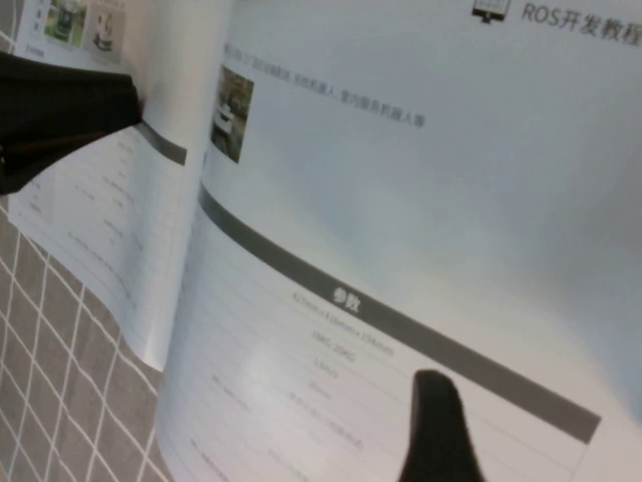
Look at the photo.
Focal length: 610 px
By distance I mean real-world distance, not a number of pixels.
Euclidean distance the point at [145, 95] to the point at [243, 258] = 13.0 centimeters
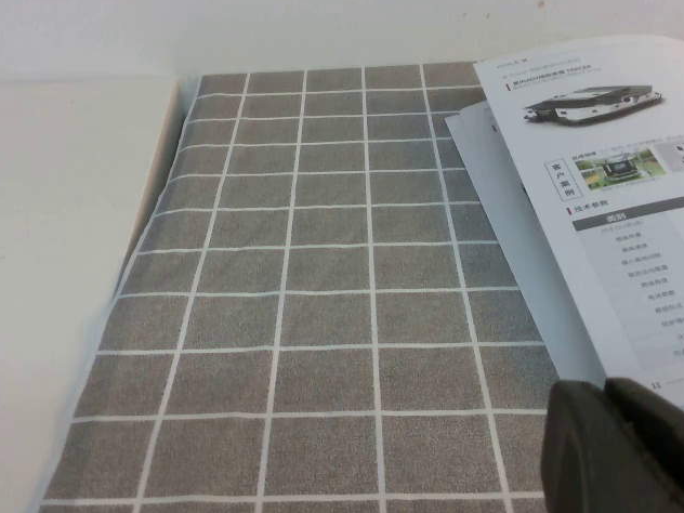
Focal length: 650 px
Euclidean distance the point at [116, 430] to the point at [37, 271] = 13.7 centimeters
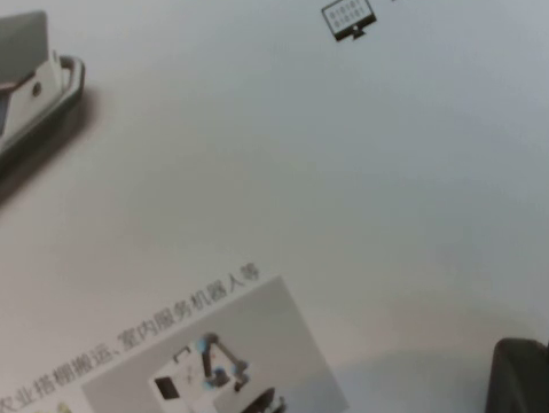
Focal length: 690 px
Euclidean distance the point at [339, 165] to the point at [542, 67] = 4.2 centimeters
